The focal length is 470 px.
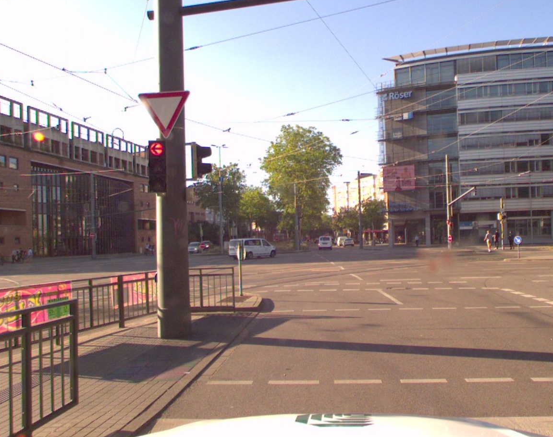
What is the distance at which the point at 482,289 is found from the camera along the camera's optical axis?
508 inches

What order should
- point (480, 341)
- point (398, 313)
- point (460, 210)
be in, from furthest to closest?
point (460, 210), point (398, 313), point (480, 341)

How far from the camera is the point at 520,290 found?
12.5 meters

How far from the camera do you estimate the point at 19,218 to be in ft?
210

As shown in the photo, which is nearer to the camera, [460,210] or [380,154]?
[460,210]

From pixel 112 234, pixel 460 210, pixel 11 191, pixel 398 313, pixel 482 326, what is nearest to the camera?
pixel 482 326

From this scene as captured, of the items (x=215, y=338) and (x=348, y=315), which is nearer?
(x=215, y=338)

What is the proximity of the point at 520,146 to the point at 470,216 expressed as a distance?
10.6 meters

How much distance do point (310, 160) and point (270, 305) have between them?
5597 cm

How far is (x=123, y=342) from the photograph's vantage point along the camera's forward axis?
24.3 feet

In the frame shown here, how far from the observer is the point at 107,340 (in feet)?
25.2

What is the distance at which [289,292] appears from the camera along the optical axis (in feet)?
45.3

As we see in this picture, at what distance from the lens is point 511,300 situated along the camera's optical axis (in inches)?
416

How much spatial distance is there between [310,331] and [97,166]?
7755 cm

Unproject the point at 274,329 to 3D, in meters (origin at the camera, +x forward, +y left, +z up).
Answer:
(8.07, 0.00, -1.90)

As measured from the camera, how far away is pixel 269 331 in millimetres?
7837

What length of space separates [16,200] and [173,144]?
62772 millimetres

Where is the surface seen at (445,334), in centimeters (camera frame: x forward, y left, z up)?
(704, -270, -180)

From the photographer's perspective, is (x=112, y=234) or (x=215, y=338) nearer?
(x=215, y=338)

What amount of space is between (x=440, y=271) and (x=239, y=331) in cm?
1326

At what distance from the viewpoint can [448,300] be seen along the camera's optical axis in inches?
424

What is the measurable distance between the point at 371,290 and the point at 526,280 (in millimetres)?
5569

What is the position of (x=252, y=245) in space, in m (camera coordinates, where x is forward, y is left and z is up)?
(42.21, 1.89, -2.45)
